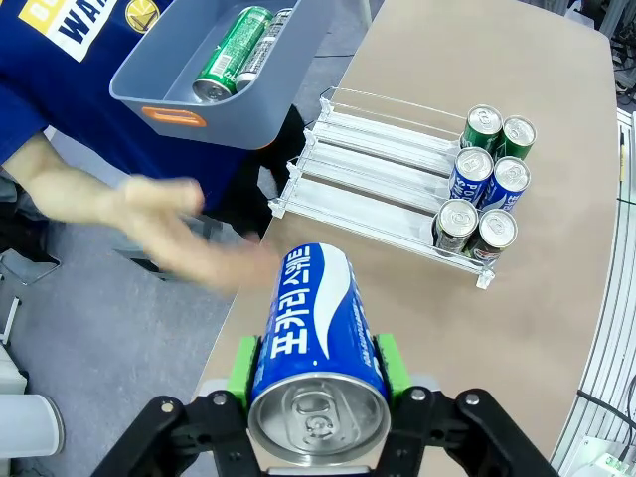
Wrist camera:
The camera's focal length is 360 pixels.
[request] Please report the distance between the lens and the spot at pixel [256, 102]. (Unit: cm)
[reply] Roughly 31.9 centimeters
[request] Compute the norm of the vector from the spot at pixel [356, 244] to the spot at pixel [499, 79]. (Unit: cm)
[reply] Roughly 45.4 centimeters
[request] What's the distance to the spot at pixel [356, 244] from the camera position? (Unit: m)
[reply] Roughly 0.583 meters
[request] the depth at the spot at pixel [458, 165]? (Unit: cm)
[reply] Roughly 43.9 centimeters
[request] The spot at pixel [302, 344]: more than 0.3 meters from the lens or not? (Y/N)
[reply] N
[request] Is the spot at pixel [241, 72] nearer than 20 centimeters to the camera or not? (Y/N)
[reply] N
